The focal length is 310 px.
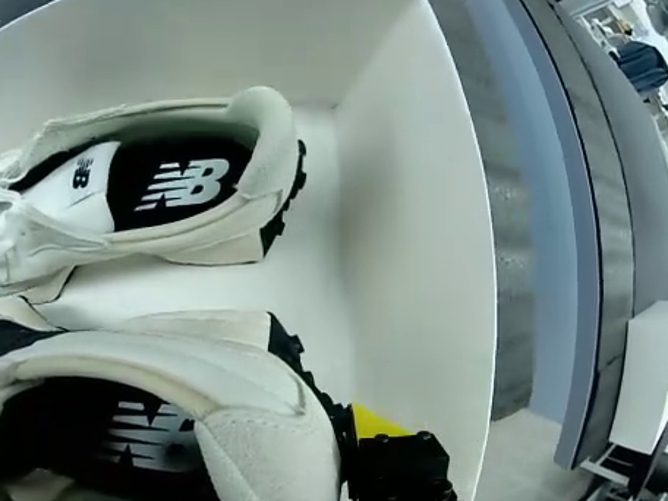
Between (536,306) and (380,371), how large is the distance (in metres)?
0.247

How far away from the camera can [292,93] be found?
0.213 metres

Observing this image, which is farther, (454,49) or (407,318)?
(454,49)

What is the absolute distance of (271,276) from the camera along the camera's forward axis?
21.7 cm

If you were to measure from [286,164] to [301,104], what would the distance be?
127 millimetres

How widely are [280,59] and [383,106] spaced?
72mm

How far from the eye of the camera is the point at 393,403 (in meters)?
0.170

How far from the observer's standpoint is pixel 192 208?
0.166 meters

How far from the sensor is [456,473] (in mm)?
107

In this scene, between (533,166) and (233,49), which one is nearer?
(233,49)

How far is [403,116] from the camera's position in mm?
149

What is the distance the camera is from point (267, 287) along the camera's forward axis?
8.48 inches

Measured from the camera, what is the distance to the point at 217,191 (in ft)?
0.559

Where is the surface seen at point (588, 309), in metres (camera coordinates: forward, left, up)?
(0.414, -0.463, -0.090)

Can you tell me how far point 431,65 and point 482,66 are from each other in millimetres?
307

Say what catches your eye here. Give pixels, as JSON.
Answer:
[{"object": "held sneaker", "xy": [139, 427]}]

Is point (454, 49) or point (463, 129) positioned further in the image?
point (454, 49)

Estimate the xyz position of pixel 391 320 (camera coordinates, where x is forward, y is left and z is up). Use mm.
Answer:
(175, -34, -40)
